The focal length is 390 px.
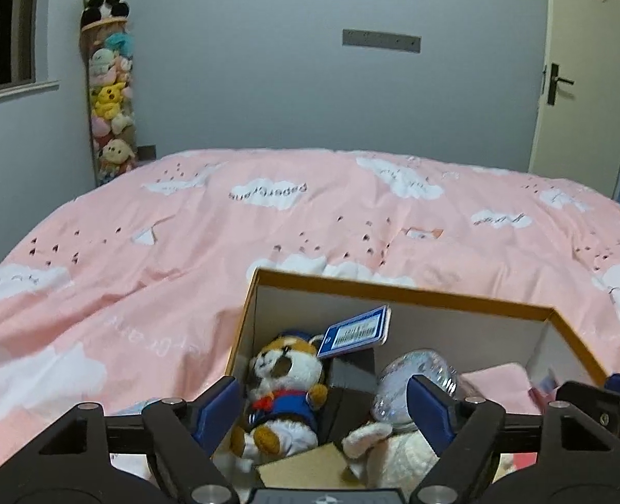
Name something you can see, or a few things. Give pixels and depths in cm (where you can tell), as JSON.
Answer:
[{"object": "door", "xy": [582, 66], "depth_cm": 165.4}, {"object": "pink cloud-print duvet", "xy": [272, 236]}, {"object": "white plush", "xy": [401, 455], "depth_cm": 18.1}, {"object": "clear shiny bag", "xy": [419, 367]}, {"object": "blue card", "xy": [357, 332], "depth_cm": 28.2}, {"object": "open cardboard box", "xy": [406, 294], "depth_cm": 32.0}]

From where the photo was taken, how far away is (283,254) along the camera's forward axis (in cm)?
52.2

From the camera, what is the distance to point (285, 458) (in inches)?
8.75

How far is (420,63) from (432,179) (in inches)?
47.33

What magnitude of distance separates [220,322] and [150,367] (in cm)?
9.7

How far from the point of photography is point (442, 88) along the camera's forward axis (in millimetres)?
1912

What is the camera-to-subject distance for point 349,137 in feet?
6.74

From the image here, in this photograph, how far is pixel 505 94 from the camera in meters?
1.87

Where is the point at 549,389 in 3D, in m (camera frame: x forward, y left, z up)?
(0.250, -0.192, -0.106)

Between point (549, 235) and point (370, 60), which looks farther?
point (370, 60)

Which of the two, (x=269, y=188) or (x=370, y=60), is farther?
(x=370, y=60)

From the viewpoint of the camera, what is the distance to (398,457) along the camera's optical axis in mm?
181

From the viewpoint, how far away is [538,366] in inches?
12.98

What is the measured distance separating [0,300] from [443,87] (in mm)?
2144

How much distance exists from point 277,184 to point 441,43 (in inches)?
63.59

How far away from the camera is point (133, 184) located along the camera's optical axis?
0.93 m

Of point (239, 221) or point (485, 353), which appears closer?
point (485, 353)

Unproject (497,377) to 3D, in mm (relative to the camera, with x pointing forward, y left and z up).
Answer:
(296, -165, -107)
